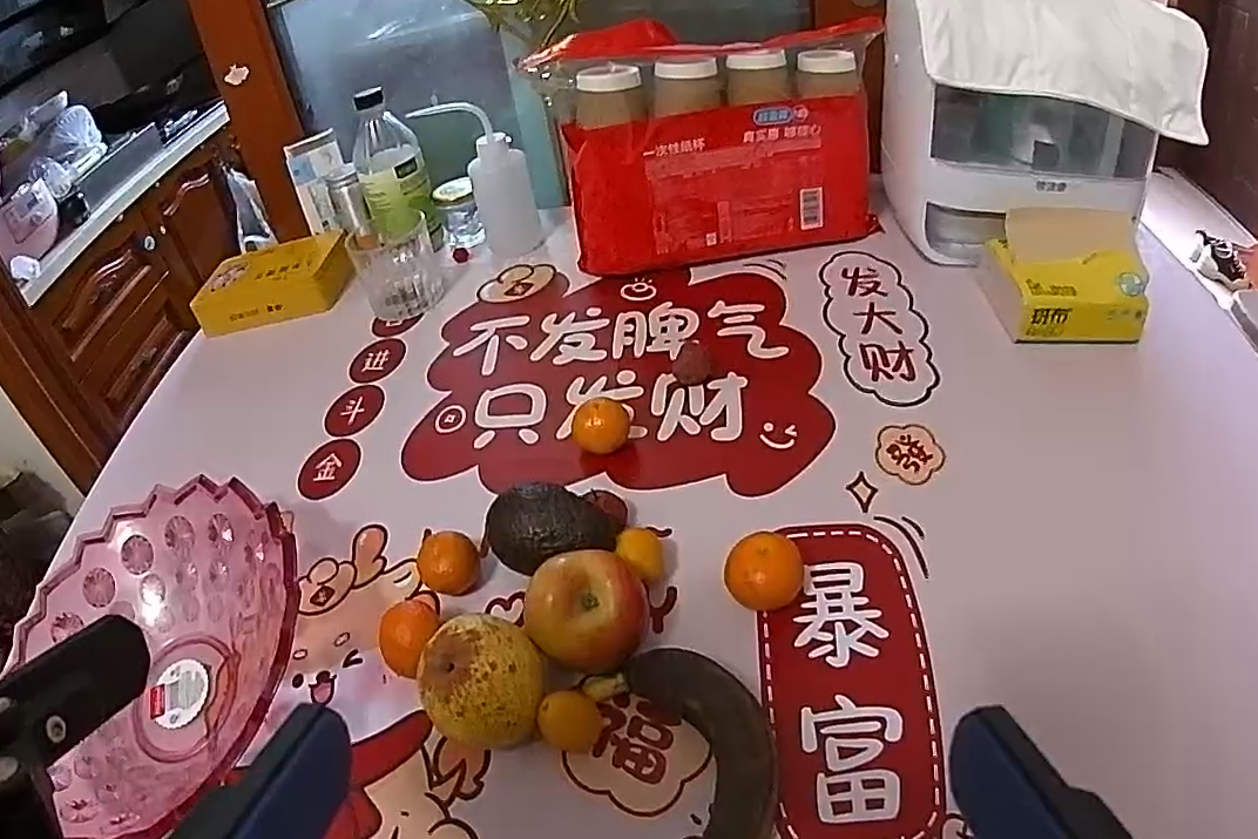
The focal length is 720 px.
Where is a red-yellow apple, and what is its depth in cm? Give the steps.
Location: (586, 609)
Edges: (587, 550), (587, 674)
Apparent span = 674 - 550 = 124 px
True span ≈ 6.6 cm
Depth = focal length · true span / apparent span = 720 · 6.6 / 124 = 38.3 cm
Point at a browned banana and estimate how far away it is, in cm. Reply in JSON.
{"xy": [729, 768], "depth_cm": 33.4}
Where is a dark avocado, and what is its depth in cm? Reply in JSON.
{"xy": [548, 527], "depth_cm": 41.4}
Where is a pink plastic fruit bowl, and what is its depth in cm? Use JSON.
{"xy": [178, 633], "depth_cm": 44.0}
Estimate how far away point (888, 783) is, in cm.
34.0
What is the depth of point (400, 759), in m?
0.376
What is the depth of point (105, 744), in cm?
37.3
